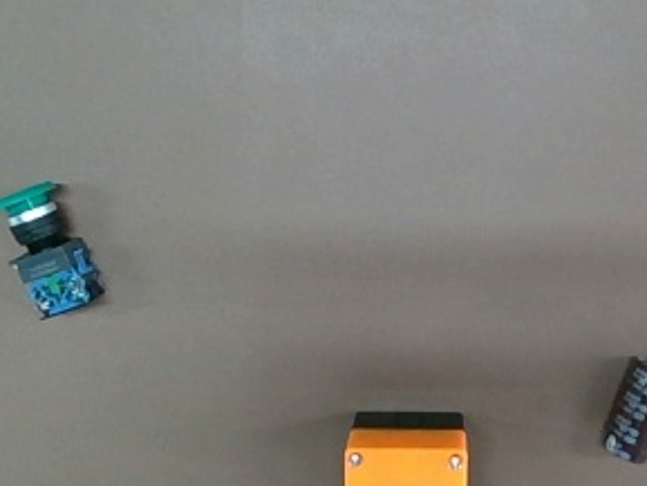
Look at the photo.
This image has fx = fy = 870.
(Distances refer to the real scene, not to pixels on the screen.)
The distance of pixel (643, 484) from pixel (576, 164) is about 21.8 centimetres.
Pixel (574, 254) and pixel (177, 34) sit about 27.9 centimetres from each other.
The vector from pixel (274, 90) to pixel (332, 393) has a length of 19.6 centimetres.
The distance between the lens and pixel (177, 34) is 54.0 centimetres.
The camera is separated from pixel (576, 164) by 52.2 centimetres.
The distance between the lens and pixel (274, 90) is 53.8 centimetres.
